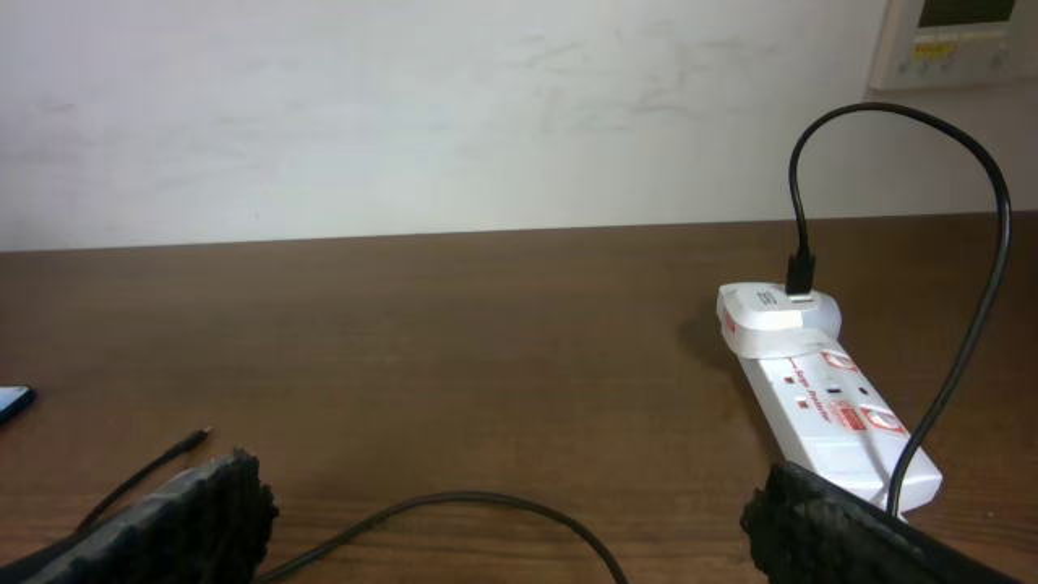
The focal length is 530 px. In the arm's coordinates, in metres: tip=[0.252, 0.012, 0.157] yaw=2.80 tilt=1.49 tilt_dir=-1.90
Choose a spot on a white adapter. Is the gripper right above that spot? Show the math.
White adapter: pixel (779, 309)
Spot straight below the gripper: below the picture
Gap right in the picture ~ 0.162 m
Gap up in the picture ~ 0.231 m
Picture right, in the arm's axes = (cos(yaw), sin(yaw)) = (cos(2.80), sin(2.80)) = (-0.942, 0.335)
Picture up, in the arm's axes = (-sin(yaw), cos(yaw)) = (-0.335, -0.942)
Move = gap right * picture right + gap up * picture up = 0.162 * (-0.942, 0.335) + 0.231 * (-0.335, -0.942) = (-0.230, -0.163) m
Goal = tip + move = (0.252, 0.012) + (-0.230, -0.163) = (0.022, -0.151) m
Length of the move = sqrt((-0.230)**2 + (-0.163)**2) = 0.282 m
Lined up (within 0.02 m)? 0.282 >= 0.02, so no
